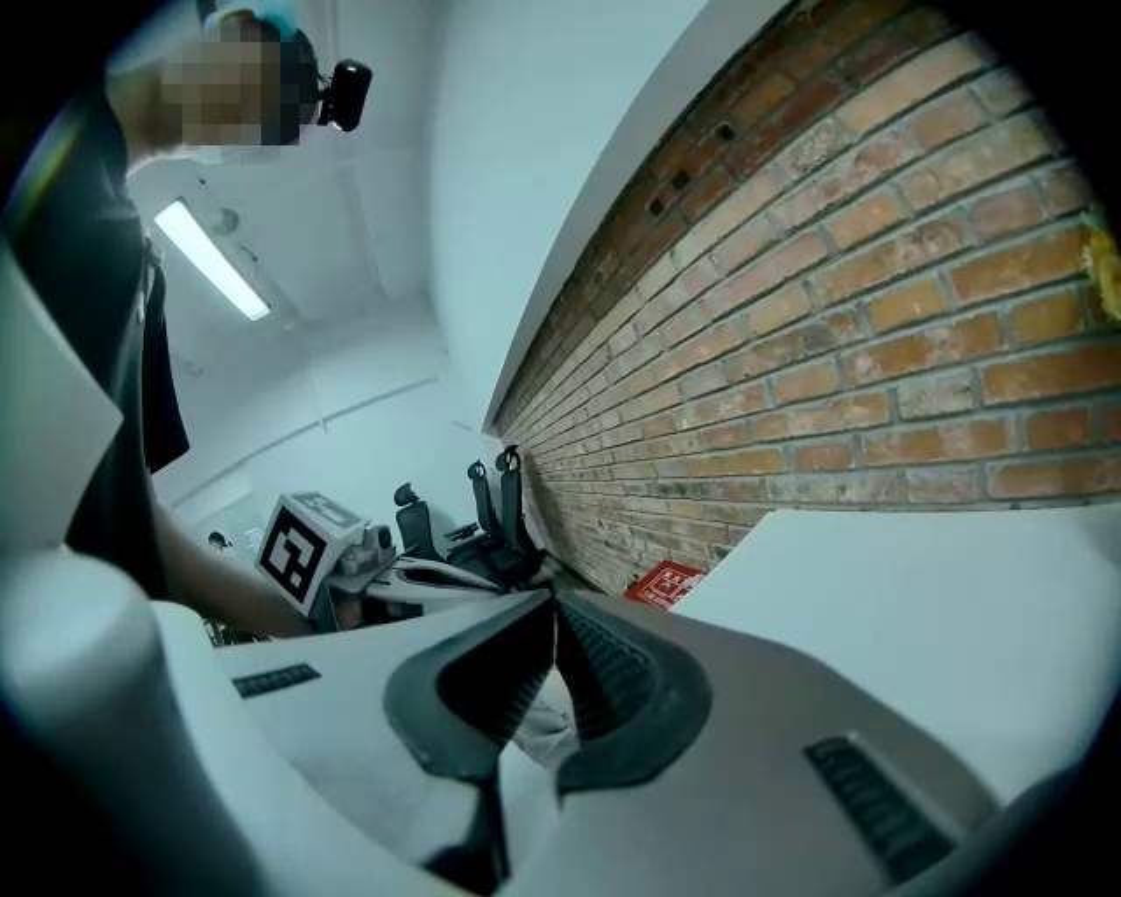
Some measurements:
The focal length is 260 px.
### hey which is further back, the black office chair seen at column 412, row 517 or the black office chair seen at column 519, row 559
the black office chair seen at column 412, row 517

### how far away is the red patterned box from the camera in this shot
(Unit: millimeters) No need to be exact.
about 669 mm

